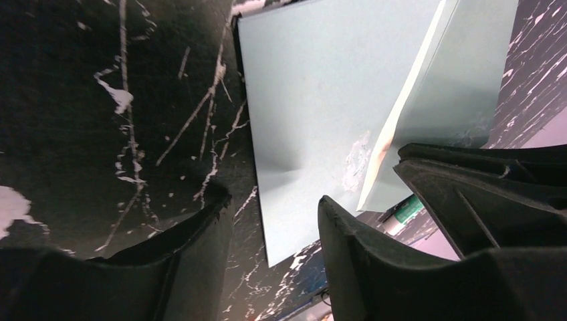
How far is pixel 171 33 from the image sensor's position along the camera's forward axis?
0.078 meters

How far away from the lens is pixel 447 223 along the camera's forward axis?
190 mm

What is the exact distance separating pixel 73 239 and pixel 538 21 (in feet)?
0.978

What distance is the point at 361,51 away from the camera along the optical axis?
0.120 m

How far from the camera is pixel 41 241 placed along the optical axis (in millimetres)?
105

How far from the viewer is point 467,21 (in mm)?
139

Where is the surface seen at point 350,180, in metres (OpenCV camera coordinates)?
(0.053, 0.013, 0.211)

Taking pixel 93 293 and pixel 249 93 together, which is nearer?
pixel 93 293

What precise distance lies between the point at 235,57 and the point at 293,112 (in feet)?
0.131

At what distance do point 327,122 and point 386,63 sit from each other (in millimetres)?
38

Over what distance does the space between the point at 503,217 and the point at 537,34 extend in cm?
14.4

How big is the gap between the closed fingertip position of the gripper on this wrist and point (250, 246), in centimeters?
7.4

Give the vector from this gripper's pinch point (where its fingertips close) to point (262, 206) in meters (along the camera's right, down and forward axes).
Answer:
(-0.007, 0.008, 0.023)

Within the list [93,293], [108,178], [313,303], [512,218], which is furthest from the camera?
[313,303]

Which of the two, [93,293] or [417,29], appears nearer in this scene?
[93,293]

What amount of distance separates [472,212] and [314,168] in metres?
0.101

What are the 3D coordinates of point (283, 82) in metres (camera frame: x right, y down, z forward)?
(0.002, -0.031, 0.110)

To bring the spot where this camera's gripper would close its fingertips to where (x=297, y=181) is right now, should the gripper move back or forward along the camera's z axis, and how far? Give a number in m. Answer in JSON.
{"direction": "forward", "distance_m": 0.022}

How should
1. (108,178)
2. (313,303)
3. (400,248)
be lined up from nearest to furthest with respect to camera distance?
(400,248) < (108,178) < (313,303)

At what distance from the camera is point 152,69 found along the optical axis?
82 millimetres

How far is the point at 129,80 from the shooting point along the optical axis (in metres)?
0.081

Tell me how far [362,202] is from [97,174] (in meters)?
0.215

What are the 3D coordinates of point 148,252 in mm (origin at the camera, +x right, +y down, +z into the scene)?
(-33, 23, 73)

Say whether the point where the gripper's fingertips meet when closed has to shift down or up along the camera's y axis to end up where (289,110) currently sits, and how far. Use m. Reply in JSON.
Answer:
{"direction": "up", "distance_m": 0.040}

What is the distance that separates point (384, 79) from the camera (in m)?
0.143

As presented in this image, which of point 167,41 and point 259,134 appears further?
point 259,134

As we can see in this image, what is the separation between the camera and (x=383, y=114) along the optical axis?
0.168 metres
